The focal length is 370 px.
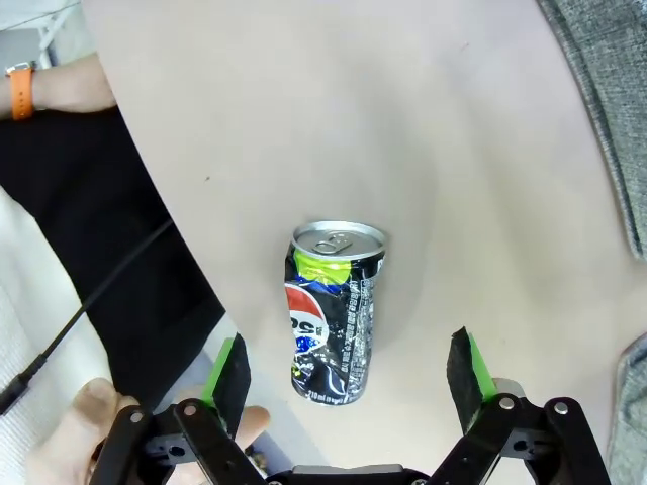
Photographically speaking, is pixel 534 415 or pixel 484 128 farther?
pixel 484 128

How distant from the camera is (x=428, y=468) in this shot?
0.290 m

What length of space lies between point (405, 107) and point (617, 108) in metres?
0.116

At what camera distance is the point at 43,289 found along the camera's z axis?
0.716 ft

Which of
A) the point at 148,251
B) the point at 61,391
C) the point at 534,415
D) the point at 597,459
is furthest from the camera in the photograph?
the point at 148,251

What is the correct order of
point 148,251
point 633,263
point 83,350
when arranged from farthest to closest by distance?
point 148,251 > point 83,350 > point 633,263

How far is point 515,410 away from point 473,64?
161 millimetres

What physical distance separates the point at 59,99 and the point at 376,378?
1.249ft

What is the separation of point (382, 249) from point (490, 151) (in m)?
0.079

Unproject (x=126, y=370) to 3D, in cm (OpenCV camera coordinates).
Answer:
(-19.1, 11.7, 29.9)

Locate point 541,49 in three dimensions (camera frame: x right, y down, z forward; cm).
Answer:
(11.1, -10.3, 14.8)

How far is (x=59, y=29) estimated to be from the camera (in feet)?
3.992

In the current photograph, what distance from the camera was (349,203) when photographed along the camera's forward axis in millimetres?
212

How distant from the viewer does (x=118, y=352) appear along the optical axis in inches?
11.34

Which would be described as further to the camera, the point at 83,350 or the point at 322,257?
the point at 83,350

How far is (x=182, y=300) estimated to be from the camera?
34.9cm

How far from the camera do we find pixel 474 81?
166 millimetres

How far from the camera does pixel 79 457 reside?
4.73 inches

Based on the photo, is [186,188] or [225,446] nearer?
[225,446]

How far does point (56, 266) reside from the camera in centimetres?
23.8

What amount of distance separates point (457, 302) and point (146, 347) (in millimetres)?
283

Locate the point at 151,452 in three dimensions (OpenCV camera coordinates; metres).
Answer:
(-0.050, 0.058, 0.084)

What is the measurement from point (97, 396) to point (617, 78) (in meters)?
0.305
